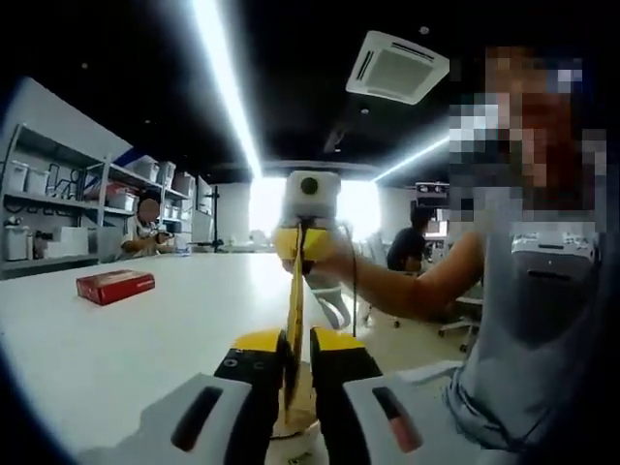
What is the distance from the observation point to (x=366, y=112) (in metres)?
2.553

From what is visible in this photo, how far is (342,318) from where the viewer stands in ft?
3.316

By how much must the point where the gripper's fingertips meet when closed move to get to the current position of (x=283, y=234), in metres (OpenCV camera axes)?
(-0.018, -0.051, 0.070)

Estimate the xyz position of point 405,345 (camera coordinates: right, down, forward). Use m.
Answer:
(0.914, 0.994, 1.505)

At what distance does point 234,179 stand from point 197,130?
6.204ft

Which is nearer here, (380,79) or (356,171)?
(380,79)

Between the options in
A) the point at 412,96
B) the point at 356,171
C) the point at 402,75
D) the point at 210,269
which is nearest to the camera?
the point at 210,269

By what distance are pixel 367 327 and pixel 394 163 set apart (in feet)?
12.225

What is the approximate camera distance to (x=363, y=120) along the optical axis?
9.169 feet

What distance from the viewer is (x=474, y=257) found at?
284 mm

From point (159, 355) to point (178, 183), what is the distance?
4.625 m

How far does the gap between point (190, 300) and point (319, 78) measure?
2.584 m

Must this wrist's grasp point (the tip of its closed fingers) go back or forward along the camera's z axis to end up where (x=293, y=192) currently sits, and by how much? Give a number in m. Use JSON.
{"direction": "forward", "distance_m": 0.135}

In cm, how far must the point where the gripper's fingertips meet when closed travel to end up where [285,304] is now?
38.3

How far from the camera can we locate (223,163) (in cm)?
440.6

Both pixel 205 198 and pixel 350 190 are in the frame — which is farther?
pixel 350 190

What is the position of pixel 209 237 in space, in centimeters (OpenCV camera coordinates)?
(-106.1, 2.4, 212.9)

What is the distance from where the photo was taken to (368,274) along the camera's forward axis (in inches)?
13.67

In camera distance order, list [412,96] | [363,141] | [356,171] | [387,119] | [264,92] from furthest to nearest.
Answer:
[356,171]
[363,141]
[387,119]
[264,92]
[412,96]

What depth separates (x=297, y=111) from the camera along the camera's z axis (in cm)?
268.6

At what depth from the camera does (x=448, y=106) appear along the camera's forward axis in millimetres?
1942

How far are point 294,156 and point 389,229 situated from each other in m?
2.843

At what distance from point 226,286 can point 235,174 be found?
15.263 ft

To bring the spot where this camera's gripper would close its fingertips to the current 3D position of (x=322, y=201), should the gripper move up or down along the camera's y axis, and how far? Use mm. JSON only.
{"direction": "up", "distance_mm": 94}

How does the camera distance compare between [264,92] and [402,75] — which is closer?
[402,75]

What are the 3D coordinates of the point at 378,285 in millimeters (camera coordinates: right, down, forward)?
(134, 90, 349)

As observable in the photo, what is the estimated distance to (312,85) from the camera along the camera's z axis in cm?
208.6
